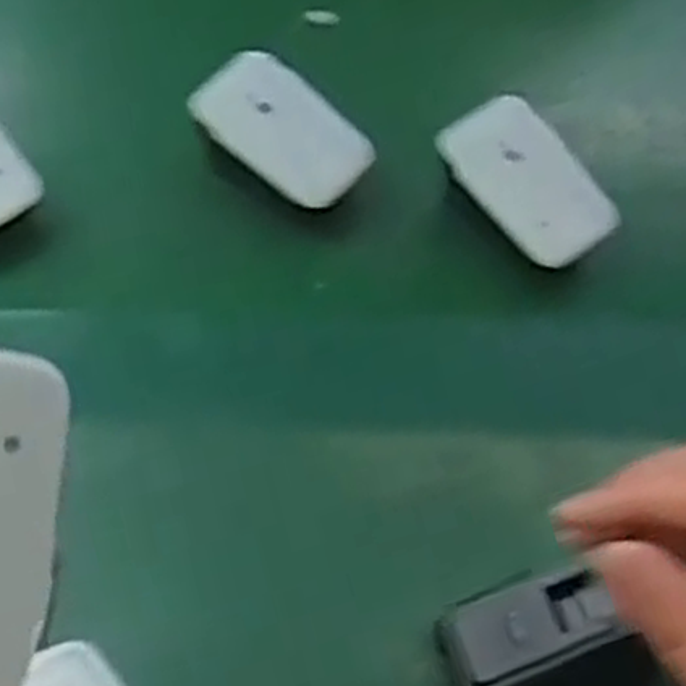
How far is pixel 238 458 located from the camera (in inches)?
18.22

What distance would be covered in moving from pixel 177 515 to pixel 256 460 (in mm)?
37

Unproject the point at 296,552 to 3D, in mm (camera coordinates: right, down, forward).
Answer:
(-18, 80, 456)

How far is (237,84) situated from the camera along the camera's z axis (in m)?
0.487

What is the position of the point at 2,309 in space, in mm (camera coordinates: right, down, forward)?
(-135, -13, 473)

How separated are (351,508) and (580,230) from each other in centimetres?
13.8

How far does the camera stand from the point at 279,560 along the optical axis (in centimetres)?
45.6

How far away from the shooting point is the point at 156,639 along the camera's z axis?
1.476 feet

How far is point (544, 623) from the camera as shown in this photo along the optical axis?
0.384 metres

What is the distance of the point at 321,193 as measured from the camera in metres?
0.488

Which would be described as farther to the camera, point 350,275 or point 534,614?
point 350,275

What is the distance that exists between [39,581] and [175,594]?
8.67 inches

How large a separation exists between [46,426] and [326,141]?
274 mm

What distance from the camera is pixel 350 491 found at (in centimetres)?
45.8

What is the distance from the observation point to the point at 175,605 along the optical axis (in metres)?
0.453

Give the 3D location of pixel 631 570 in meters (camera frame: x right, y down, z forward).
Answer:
(0.074, 0.059, 0.314)

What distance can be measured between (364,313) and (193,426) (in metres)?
0.083

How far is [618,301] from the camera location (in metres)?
0.493

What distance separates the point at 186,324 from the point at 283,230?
58 mm
